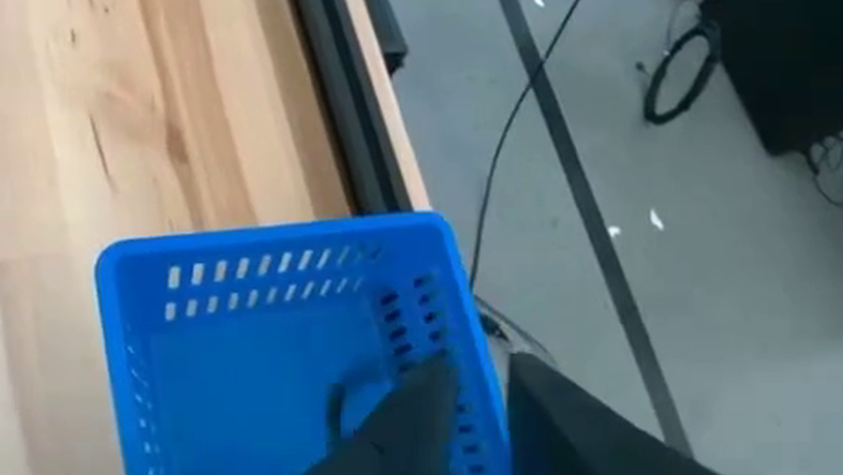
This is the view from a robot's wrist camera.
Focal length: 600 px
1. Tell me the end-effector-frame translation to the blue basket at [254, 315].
Left 75 mm, down 38 mm and forward 110 mm.
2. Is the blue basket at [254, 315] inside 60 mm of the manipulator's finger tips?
Nope.
